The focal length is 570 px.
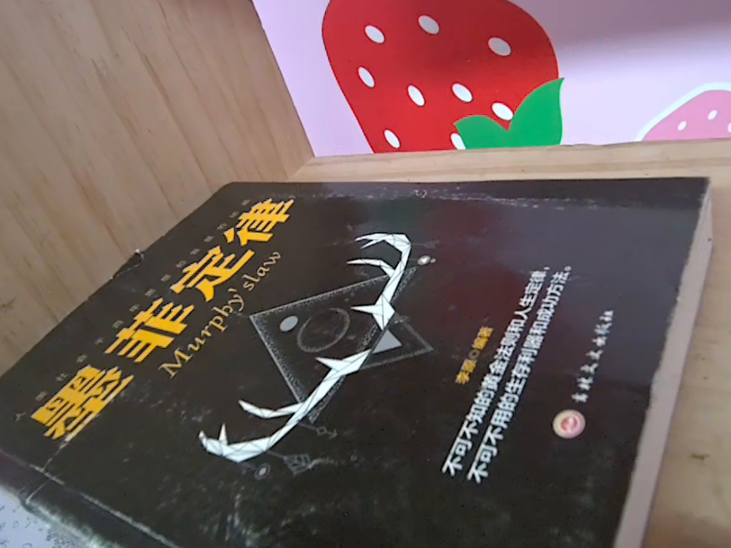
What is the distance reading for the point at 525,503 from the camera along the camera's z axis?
0.104m

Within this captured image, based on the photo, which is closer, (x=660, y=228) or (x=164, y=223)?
(x=660, y=228)

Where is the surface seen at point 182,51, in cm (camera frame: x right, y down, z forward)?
(-8.0, -9.3, 26.3)

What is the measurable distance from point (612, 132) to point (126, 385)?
308mm

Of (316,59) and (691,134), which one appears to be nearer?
(691,134)

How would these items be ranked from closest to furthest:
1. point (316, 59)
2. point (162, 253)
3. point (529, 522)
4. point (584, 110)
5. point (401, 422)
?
point (529, 522) < point (401, 422) < point (162, 253) < point (584, 110) < point (316, 59)

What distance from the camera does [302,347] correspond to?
16.6cm

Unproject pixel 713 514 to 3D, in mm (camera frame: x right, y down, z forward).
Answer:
(70, 45, 109)

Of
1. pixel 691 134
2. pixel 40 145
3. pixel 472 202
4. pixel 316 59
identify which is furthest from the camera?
pixel 316 59

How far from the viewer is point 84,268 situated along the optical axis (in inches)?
9.38

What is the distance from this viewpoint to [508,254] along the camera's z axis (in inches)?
6.42

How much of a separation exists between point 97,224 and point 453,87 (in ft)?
0.826

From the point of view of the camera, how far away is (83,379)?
0.194 metres

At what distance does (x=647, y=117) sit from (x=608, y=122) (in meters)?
0.023

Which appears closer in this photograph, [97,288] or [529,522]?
[529,522]

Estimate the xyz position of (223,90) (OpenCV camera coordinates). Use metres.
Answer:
(-0.067, -0.082, 0.280)

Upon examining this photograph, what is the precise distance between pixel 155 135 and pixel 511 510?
0.706 feet

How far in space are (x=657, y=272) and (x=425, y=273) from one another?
64mm

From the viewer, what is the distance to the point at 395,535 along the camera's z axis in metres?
0.109

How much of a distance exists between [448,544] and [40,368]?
166 millimetres

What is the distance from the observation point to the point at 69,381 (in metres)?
0.196

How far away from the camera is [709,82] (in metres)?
0.306

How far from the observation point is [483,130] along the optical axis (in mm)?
403
